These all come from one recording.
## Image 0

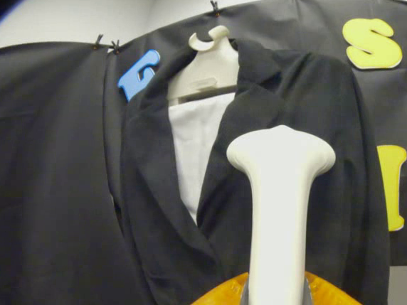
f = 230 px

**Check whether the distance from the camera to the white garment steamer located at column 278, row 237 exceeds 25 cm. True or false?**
false

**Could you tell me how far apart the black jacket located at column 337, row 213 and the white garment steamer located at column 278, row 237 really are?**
12.9 cm

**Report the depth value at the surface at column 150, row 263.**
31.6 cm

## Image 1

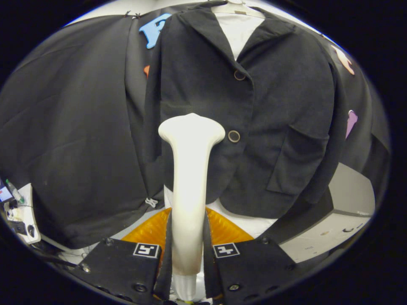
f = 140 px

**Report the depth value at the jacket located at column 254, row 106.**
20.1 cm

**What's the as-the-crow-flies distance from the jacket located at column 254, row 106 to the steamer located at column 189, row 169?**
16.0 cm

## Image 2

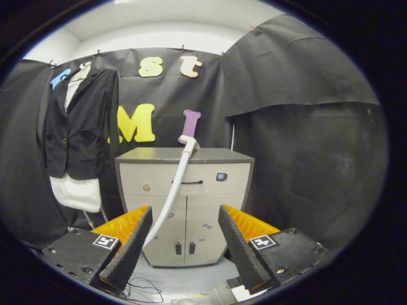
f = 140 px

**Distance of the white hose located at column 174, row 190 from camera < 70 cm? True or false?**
true

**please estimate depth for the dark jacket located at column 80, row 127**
37.5 cm

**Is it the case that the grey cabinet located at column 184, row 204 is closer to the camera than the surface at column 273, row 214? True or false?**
true

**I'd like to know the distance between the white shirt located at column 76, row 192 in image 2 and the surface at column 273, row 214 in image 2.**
98.5 cm

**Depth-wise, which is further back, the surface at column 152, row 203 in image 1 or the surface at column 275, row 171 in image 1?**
the surface at column 152, row 203 in image 1

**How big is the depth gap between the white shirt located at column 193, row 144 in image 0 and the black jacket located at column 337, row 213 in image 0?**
12.3 cm

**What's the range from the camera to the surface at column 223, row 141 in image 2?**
105.5 cm

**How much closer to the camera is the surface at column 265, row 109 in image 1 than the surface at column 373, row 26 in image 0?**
29.9 cm

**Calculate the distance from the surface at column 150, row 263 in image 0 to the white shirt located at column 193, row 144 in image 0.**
21.8 cm

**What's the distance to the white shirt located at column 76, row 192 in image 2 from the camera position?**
36.0 cm

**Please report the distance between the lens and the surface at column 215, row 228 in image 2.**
55.0 cm

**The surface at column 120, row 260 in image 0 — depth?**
92.6 cm

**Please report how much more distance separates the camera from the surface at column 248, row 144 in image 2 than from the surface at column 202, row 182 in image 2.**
37.8 cm

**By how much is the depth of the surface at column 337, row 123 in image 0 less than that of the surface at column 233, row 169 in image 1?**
3.6 cm

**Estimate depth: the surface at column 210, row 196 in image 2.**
50.7 cm

